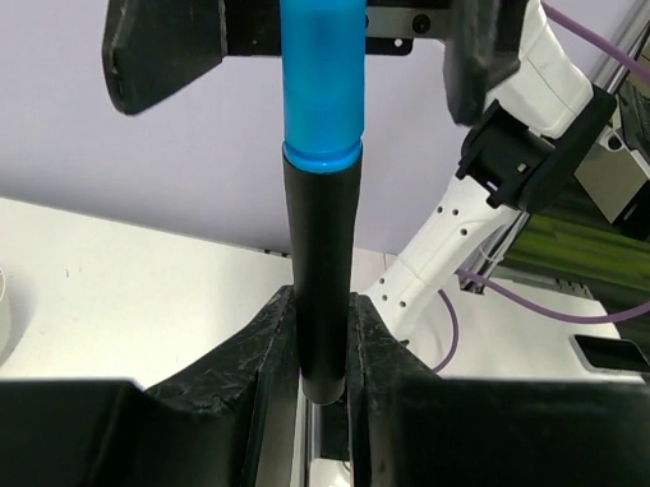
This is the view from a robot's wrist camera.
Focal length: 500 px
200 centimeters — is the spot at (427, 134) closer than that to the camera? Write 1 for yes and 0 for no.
1

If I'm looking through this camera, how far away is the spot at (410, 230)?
86.2 centimeters

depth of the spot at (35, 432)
3.3 centimeters

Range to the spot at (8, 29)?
65.1 centimeters

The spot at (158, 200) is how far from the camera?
81.9 centimeters

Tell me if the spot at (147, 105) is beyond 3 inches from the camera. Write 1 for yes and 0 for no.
1

